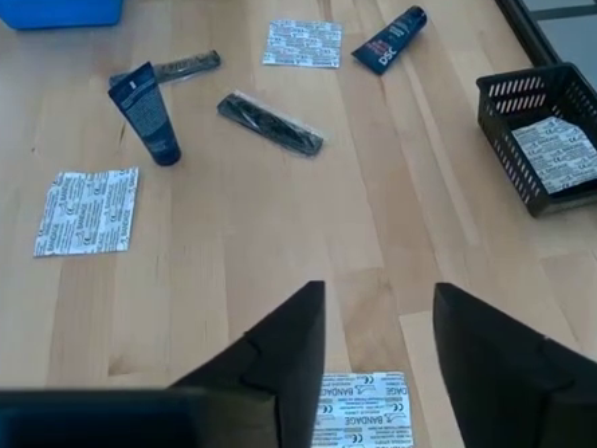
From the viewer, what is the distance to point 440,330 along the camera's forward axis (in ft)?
0.316

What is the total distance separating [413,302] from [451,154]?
0.170m

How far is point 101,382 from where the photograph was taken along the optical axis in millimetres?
351

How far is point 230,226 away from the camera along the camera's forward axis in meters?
0.415

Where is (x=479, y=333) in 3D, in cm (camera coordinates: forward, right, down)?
(7.6, 3.3, 2.0)

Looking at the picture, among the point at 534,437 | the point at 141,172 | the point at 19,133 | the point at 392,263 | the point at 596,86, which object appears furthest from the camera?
the point at 596,86

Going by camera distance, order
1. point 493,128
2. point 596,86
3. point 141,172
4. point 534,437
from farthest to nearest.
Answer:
1. point 596,86
2. point 141,172
3. point 493,128
4. point 534,437

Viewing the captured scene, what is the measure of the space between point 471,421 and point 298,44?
20.73 inches

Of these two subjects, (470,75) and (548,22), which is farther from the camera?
(548,22)

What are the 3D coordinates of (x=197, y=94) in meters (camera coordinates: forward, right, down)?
(0.504, -0.111, -0.145)

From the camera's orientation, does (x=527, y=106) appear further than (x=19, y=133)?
No

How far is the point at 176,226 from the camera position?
418 millimetres

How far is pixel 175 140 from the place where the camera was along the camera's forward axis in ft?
1.449

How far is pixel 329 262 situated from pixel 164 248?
15.0 centimetres

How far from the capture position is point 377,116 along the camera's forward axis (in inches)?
18.68

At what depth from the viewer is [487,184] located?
1.383 ft

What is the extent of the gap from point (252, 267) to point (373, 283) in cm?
10.8

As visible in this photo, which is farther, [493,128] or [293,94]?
[293,94]

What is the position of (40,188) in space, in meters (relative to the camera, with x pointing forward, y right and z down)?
(0.449, -0.249, -0.034)

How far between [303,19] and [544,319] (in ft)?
1.486

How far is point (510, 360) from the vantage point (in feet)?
0.215

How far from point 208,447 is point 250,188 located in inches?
15.94

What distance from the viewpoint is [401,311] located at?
0.362 m
